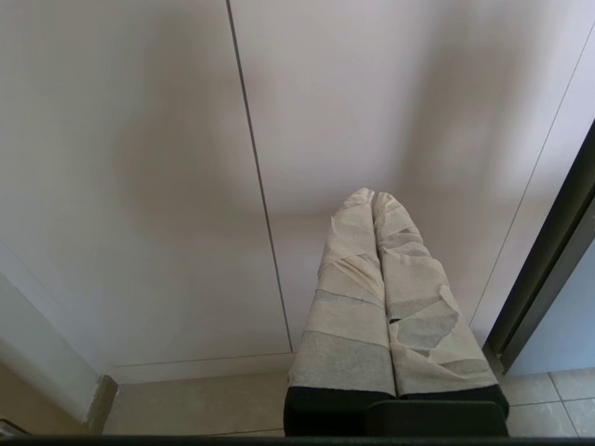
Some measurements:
Between the point at (328, 158) and the point at (115, 429), the more distant from the lens is the point at (115, 429).
Looking through the camera, the point at (101, 220) is about 27.2 inches away.
The point at (315, 93) is at a depth of 21.6 inches.
Of the point at (533, 418) and the point at (564, 135), the one nearer the lens is the point at (564, 135).
Seen from the camera, the point at (119, 258) lies at a depth of 29.7 inches.
